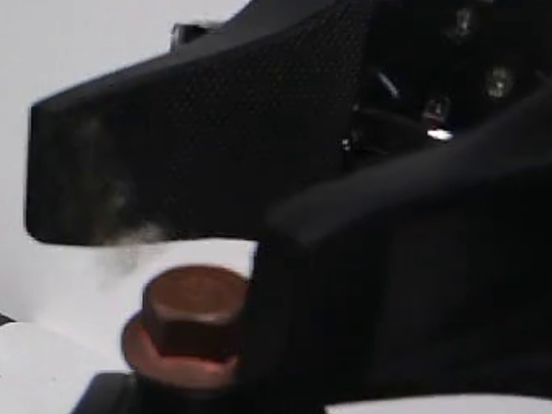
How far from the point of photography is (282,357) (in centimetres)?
9.5

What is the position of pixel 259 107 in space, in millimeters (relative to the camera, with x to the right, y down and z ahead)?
(-3, -18, 145)

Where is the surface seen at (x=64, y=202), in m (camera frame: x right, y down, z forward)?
(-0.033, -0.001, 0.124)

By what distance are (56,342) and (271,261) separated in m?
0.804

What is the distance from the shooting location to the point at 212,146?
0.459ft

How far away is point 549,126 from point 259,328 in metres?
0.047

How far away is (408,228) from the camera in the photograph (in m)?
0.101

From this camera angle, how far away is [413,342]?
0.111 metres

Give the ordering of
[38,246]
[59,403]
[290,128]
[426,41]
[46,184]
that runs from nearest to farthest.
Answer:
[46,184] < [290,128] < [426,41] < [59,403] < [38,246]

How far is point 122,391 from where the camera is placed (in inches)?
4.14

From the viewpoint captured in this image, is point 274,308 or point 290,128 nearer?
point 274,308

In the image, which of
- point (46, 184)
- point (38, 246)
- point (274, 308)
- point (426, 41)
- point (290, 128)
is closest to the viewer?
point (274, 308)

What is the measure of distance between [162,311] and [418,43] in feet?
0.328

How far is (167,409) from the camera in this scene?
9.9cm

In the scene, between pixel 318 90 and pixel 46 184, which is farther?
pixel 318 90

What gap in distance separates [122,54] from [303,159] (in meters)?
0.628

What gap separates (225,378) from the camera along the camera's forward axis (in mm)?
99

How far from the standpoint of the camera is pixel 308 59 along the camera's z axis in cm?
15.1

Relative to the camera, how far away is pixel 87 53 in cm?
76.5

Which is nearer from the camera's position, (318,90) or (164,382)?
(164,382)

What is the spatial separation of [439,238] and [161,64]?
0.053 m

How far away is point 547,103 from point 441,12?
0.064m

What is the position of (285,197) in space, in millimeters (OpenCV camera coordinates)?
(2, -2, 159)
